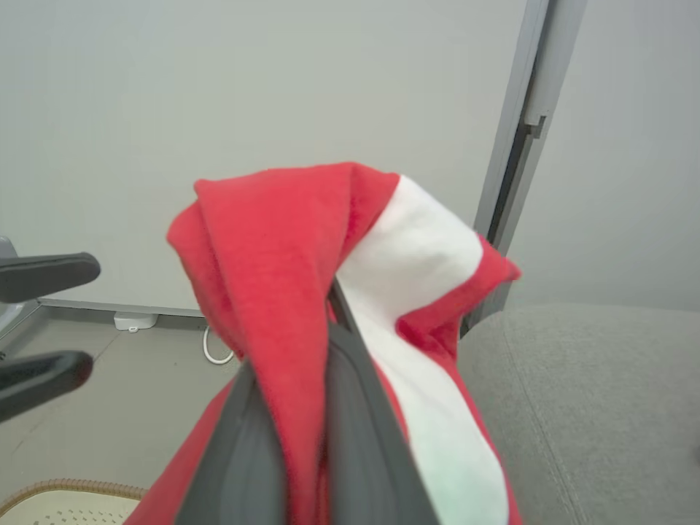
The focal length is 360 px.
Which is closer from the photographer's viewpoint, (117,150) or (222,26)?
(222,26)

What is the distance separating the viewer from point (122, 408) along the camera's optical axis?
624 mm

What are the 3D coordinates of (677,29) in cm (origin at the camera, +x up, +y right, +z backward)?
(31.8, 44.7, -49.7)

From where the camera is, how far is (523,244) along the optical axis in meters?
0.68

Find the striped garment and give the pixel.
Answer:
(285, 263)

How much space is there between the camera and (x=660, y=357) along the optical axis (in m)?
0.33

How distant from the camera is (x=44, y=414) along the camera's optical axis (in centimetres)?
59.1

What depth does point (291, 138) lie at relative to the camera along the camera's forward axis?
22.71 inches

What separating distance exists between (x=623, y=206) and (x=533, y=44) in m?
0.32

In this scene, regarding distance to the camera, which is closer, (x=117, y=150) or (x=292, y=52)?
(x=292, y=52)

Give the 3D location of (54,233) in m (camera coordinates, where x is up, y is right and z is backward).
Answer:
(0.060, -0.613, -0.668)

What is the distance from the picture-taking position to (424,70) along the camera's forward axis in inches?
20.85

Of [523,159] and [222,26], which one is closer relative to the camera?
[222,26]

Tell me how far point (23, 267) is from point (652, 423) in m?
0.38

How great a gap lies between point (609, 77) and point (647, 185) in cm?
19.6

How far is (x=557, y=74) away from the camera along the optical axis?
0.53 meters

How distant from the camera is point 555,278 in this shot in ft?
2.35

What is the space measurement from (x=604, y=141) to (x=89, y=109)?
2.739 feet
